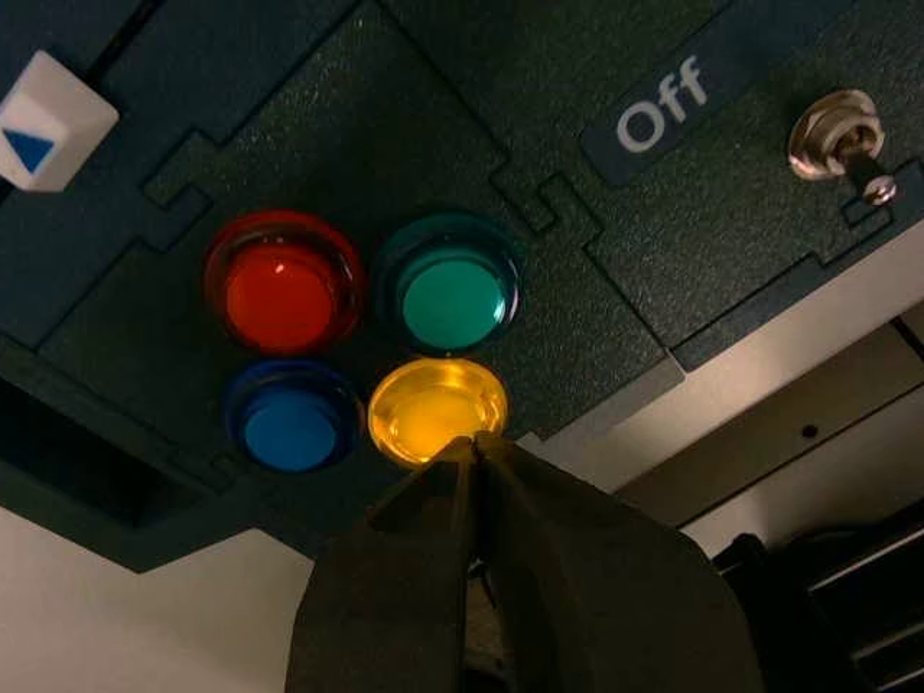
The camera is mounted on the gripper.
Question: longest dimension the white slider knob @ (46,120)
Measure in cm. Answer in a sentence.
Answer: Lengthwise, the white slider knob @ (46,120) comes in at around 2.0 cm.

